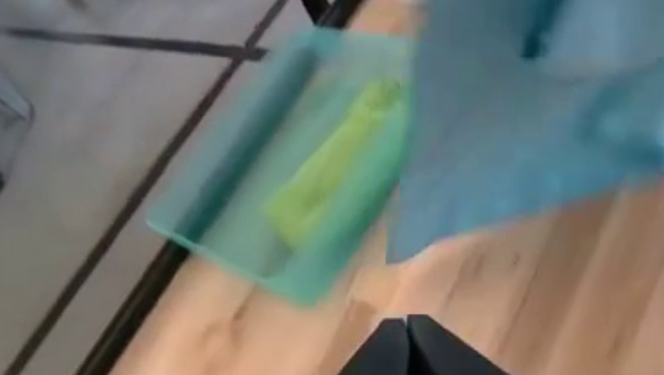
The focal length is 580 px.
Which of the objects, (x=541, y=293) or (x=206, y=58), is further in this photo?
(x=206, y=58)

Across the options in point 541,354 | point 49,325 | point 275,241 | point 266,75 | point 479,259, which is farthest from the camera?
point 49,325

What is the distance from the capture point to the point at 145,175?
7.232 feet

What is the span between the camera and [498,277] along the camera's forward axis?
1.380ft

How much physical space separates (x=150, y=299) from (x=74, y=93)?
2575 millimetres

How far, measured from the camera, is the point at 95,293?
194.9 cm

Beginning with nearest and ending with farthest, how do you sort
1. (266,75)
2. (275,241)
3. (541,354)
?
1. (541,354)
2. (275,241)
3. (266,75)

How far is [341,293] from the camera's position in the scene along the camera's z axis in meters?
0.472

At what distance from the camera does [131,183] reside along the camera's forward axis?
2.222 meters

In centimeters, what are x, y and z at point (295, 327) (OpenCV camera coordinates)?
(-3.0, 11.6, 47.2)

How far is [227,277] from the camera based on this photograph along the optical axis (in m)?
0.537

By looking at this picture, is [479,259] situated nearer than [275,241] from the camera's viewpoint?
Yes

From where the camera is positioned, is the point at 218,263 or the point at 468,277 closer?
the point at 468,277

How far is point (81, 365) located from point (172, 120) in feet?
6.245

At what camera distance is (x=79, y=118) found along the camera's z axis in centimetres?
268.3

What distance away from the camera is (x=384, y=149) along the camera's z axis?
503mm

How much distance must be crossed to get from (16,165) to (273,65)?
97.51 inches

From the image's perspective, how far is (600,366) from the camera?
1.158 feet

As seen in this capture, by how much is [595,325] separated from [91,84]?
2844mm

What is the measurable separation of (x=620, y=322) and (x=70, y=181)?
2414mm

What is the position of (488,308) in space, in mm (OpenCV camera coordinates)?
(113, 88, 410)

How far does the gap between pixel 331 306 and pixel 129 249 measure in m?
1.689

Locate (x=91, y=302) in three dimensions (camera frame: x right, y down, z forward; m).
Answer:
(-0.807, 0.389, 1.930)
